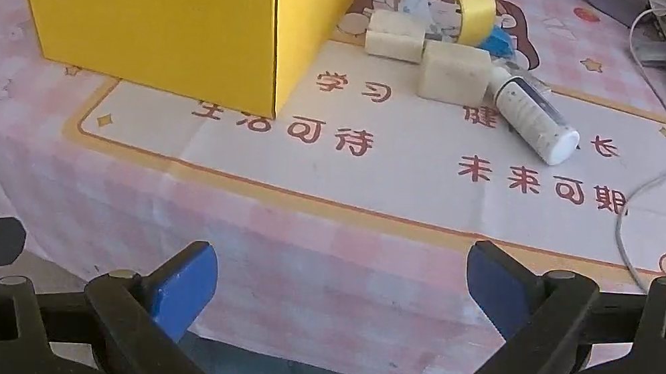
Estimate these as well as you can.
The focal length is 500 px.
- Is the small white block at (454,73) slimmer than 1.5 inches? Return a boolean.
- False
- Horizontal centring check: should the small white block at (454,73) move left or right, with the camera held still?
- Left
